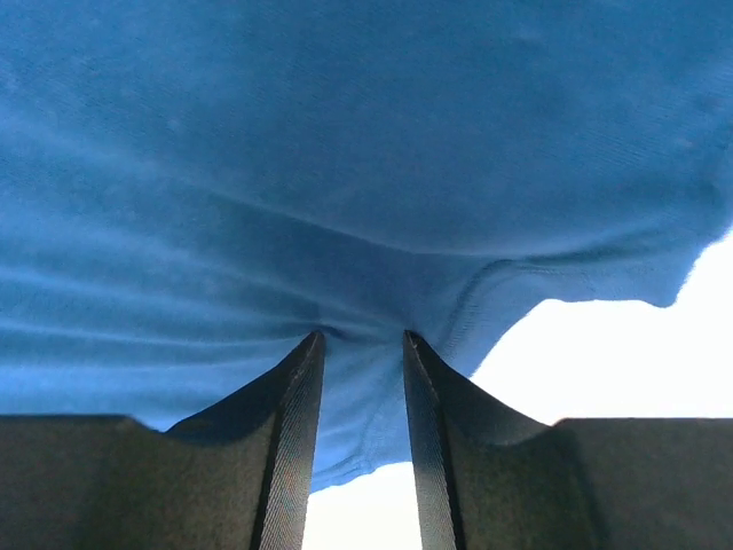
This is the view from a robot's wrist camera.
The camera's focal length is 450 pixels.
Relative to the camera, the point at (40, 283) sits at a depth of 11.9 cm.
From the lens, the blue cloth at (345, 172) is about 10.5 cm away.
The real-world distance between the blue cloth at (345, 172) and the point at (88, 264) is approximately 7.1 cm.
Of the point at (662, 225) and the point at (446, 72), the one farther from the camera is the point at (662, 225).
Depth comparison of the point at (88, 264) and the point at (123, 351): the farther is the point at (123, 351).
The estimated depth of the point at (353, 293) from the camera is 13.3 cm.
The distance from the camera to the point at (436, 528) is 7.8 cm.
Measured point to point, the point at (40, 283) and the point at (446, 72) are 11.5 cm apart.
